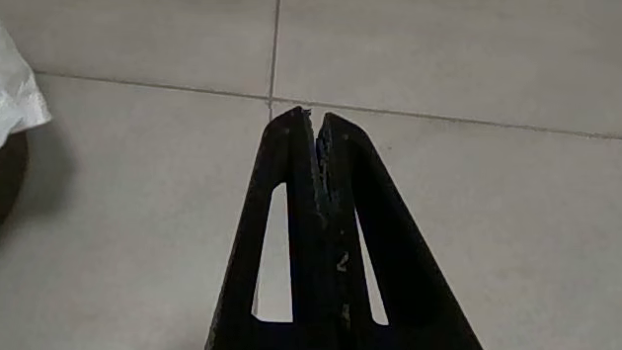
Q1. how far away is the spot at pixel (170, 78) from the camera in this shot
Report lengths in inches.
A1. 31.4 inches

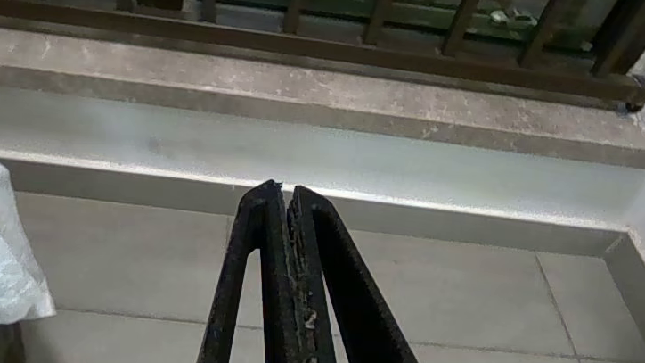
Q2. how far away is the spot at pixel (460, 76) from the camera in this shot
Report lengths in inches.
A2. 38.4 inches

